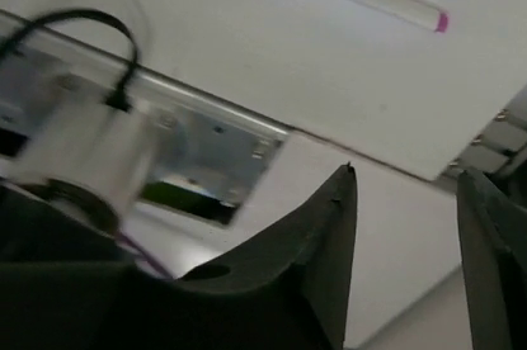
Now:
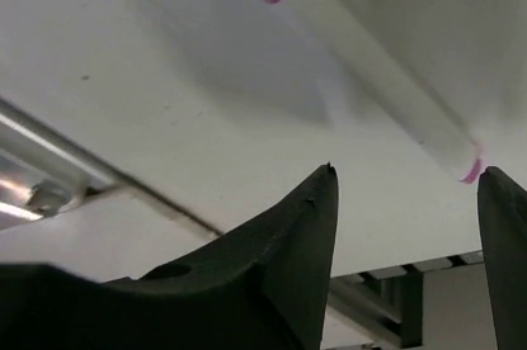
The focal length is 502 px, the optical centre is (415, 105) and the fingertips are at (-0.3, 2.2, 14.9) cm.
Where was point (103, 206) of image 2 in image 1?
[287, 149]
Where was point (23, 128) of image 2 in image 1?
[224, 107]
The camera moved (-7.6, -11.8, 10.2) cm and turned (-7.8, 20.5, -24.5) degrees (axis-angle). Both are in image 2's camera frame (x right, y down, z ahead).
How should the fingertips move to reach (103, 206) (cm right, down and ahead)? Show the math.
Match in image 1: (287, 149)
Lens distortion: small
Corrected for the turn = (287, 149) rotated by (7.8, -20.5, 24.5) degrees = (78, -27)
Shift in y = -27 - 206 = -233 px
Pixels from centre = -27 - 105 = -132 px
Depth = (focal length * move down - pixels from centre * move ahead) / shift = (502 * (-11.8) - (-132) * 10.2) / (-233) = (-5923.6 - (-1346.4)) / (-233) = -4577.2 / (-233) = 19.6 cm
Right of the camera: about -12.4 cm
Down from the camera: about 4.0 cm
Offset = (right, down, depth) - fingertips = (-12.4, 4.0, 19.6) - (-0.3, 2.2, 14.9) = (-12.1, 1.8, 4.7) cm
Is that point where the fingertips would close? no
